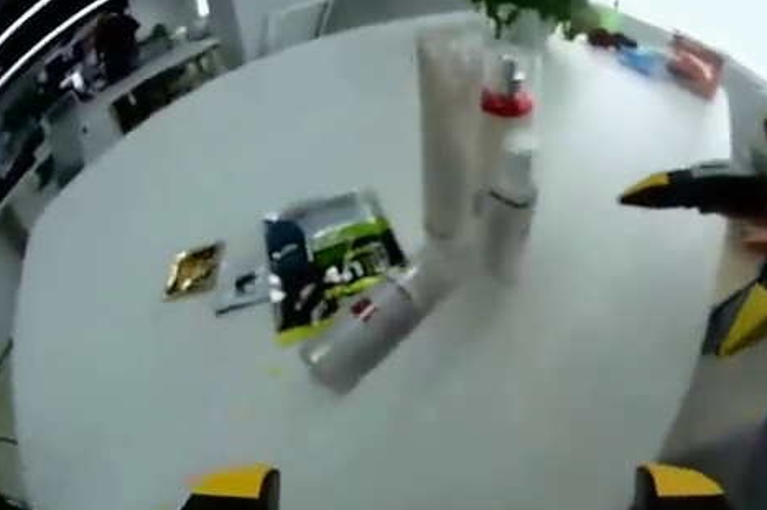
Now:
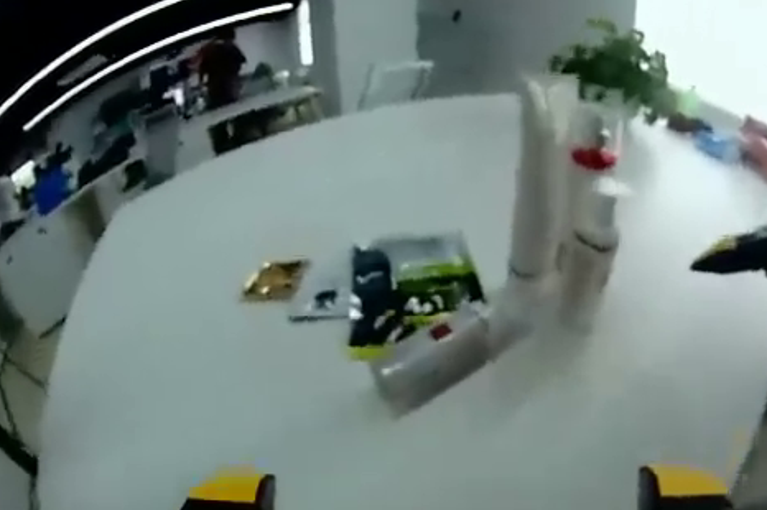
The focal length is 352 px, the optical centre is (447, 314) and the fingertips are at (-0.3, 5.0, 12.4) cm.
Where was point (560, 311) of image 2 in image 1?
[483, 263]
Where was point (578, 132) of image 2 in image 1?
[488, 80]
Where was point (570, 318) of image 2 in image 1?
[494, 269]
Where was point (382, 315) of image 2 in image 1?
[303, 289]
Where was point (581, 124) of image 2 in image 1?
[491, 72]
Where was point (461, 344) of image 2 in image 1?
[384, 318]
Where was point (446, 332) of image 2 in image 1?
[367, 307]
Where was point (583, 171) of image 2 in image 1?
[496, 121]
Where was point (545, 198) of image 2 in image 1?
[455, 162]
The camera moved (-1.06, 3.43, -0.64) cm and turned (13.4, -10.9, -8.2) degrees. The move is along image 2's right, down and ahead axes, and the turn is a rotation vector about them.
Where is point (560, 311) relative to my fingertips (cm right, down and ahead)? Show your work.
Same point in image 1: (483, 263)
Lens distortion: small
With the camera's turn undone = (483, 263) rotated by (-13.4, 10.9, 8.2) degrees = (554, 356)
Parallax in y = 356 - 311 = 45 px
Pixels from centre = 356 - 314 = 42 px
Depth = (focal length · move down - pixels from centre · move ahead) / parallax = (352 · 3.43 - 42 · (-0.64)) / 45 = (1207.36 - (-26.88)) / 45 = 1234.24 / 45 = 27.4 cm
Right of the camera ≈ 9.1 cm
Down from the camera ≈ -0.2 cm
Offset = (right, down, depth) - fingertips = (9.1, -0.2, 27.4) - (-0.3, 5.0, 12.4) = (9.4, -5.2, 15.0) cm
Between the fingers? no
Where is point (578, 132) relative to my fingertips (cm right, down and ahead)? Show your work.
Same point in image 1: (488, 80)
Lens distortion: too large to triangulate
Depth ≈ 22.6 cm
Right of the camera ≈ 9.9 cm
Down from the camera ≈ -13.7 cm
Offset = (right, down, depth) - fingertips = (9.9, -13.7, 22.6) - (-0.3, 5.0, 12.4) = (10.2, -18.7, 10.2) cm
Between the fingers? no
